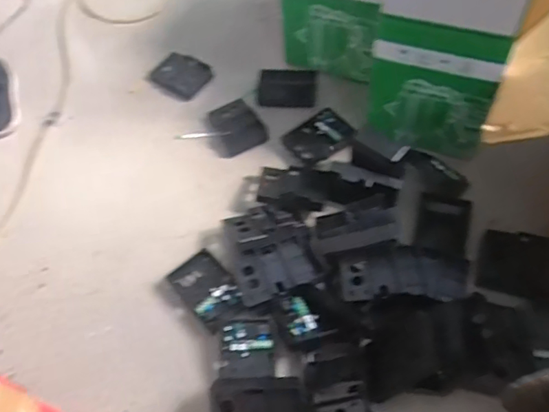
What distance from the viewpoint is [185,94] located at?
109.8 cm

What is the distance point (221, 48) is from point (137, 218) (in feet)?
1.572

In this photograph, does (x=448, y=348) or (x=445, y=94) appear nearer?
(x=448, y=348)

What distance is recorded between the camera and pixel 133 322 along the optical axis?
858 millimetres

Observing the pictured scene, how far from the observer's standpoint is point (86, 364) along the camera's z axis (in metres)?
0.820

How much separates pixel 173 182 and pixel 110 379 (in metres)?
0.366

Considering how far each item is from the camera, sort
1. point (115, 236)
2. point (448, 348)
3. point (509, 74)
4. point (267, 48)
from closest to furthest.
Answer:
point (448, 348), point (509, 74), point (115, 236), point (267, 48)

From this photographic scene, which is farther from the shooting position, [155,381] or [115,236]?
[115,236]

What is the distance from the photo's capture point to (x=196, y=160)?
3.288 feet

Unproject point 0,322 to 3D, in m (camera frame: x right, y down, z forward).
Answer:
(-0.452, 0.192, 0.856)

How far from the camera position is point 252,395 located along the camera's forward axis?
2.289 feet

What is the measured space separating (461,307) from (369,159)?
0.285m

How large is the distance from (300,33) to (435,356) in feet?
2.221

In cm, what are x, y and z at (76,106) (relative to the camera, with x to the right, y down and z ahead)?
(-41.6, -20.8, 108.8)

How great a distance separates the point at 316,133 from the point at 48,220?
526 mm

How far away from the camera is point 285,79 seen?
1.149 metres

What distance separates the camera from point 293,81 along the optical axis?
1.137 m

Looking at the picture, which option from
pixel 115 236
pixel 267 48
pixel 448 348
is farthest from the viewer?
pixel 267 48

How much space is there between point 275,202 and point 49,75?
0.604 meters

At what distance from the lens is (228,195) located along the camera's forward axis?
94.9cm

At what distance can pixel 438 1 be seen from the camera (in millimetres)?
696

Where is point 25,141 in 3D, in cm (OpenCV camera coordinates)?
(-49.7, -12.8, 103.4)

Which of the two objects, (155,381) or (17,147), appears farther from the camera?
(17,147)
